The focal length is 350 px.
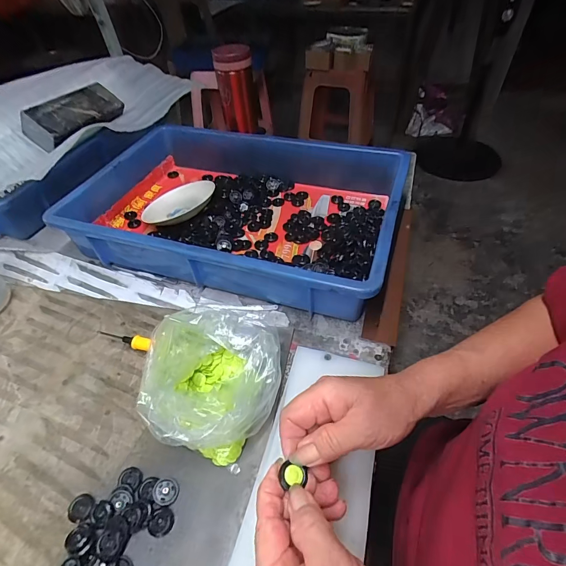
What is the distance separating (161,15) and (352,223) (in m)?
1.555

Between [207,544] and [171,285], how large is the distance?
287mm

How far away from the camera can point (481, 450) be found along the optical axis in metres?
0.233

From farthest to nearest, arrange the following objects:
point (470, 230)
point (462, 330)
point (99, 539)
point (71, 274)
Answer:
point (470, 230) → point (462, 330) → point (71, 274) → point (99, 539)

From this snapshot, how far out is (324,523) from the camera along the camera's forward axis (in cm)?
20.5

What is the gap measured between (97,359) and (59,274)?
15.9 cm

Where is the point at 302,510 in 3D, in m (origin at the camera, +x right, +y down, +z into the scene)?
(0.012, 0.138, 0.215)

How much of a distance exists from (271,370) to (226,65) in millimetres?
446

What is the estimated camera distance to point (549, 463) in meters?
0.186

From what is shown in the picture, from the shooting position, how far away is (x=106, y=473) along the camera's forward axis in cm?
31.3

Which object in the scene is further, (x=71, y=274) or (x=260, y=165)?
(x=260, y=165)

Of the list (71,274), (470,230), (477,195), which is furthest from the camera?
(477,195)

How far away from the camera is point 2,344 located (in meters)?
0.405

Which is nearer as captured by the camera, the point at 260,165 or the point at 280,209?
the point at 280,209

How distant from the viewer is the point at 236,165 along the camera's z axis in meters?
0.628

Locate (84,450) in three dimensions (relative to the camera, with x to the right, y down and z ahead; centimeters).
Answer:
(-18.3, 15.5, 32.7)

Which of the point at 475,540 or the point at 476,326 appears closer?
the point at 475,540

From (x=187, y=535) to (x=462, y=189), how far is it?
68.88 inches

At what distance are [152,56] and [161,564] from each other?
6.204ft

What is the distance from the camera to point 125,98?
25.84 inches

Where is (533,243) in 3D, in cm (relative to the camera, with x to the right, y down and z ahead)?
(91.7, -14.4, 129.7)

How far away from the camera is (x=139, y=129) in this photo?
565 millimetres

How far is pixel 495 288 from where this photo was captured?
3.975 feet
